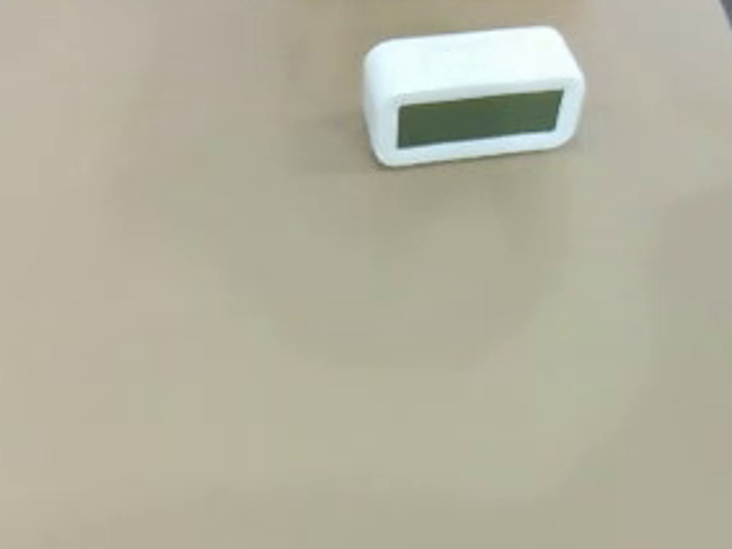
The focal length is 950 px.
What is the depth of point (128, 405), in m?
0.52
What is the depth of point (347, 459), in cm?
51.4
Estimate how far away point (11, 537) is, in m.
0.48
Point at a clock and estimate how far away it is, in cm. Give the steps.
Pixel: (477, 94)
Edges: (364, 106), (583, 84)
Size in the image = sqrt((583 - 364)^2 + (106 - 84)^2) = 220 px
Physical size: about 14.0 cm
Depth = focal length * physical size / size in the image = 950 * 14.0 / 220 = 60.5 cm
